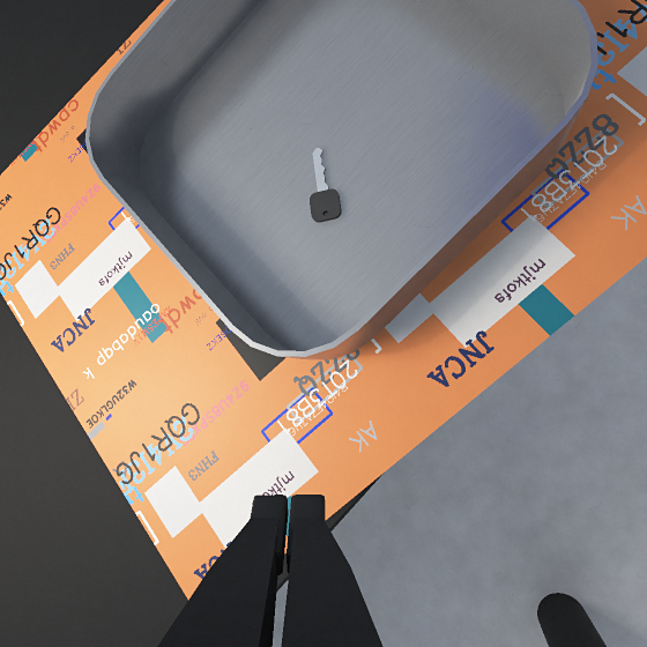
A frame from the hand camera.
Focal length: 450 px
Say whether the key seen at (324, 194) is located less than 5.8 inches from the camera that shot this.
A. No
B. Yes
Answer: A
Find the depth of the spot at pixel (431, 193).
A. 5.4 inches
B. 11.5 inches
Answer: B
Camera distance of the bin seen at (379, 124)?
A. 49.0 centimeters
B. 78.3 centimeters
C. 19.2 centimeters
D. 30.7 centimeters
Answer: D
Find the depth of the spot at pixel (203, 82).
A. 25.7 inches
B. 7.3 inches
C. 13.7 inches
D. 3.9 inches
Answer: C
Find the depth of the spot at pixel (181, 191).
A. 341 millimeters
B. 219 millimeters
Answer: A
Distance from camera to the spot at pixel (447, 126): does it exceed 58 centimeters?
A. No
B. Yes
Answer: A
